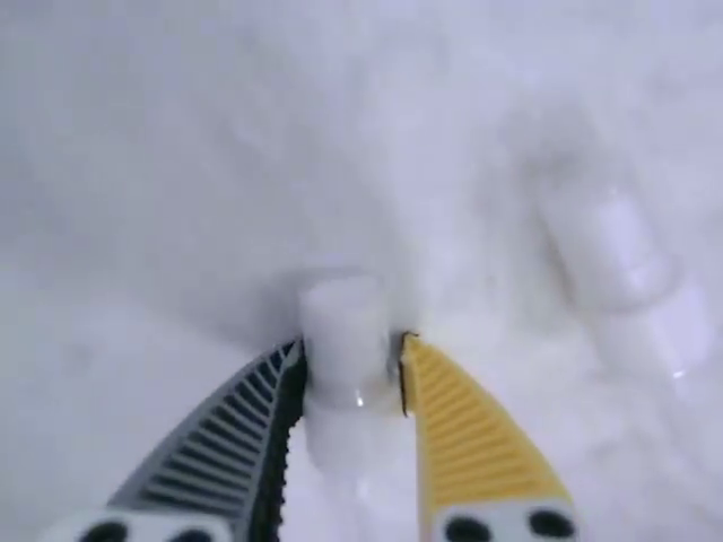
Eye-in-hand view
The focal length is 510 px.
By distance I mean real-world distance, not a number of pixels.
Q: Distance, the point at (531, 296) to the point at (658, 396)?
A: ~48 mm.
Q: does the camera sit more than 50 mm from the point at (531, 296)
True or false?
A: True.
Q: camera to the point at (315, 201) distance pls
A: ~107 mm.
Q: Determine whether the point at (323, 184) is located at a distance greater than 40 mm from the camera. True or false?
A: True.
Q: Is the point at (427, 278) farther from the camera than the point at (209, 79), or is it the other way around?
A: The point at (427, 278).
Q: Estimate how far from the lens the point at (658, 396) is.
A: ~134 mm.
Q: How far from the point at (427, 278) is the point at (315, 201)?
A: ~31 mm.
Q: At what distance from the camera does the point at (574, 428) appear?
A: ~139 mm.
